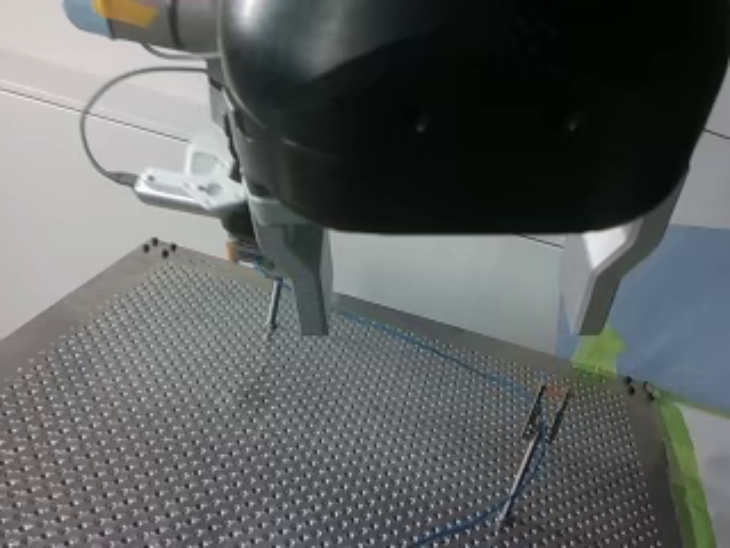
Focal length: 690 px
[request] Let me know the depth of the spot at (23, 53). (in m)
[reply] 1.814
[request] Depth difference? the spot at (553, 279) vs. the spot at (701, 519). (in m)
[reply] 0.707
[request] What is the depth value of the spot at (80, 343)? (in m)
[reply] 0.831
